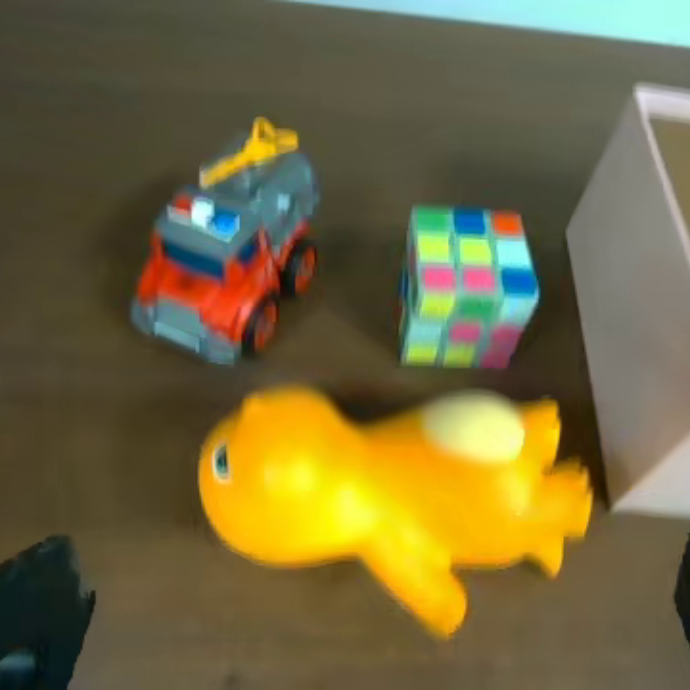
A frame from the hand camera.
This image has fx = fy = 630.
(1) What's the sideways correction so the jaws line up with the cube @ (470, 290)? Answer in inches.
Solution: I'd say 1.4 inches right.
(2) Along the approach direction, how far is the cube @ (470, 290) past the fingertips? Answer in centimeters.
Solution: 19.2 centimeters in the pointing direction.
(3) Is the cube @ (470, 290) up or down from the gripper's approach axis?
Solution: Shift down.
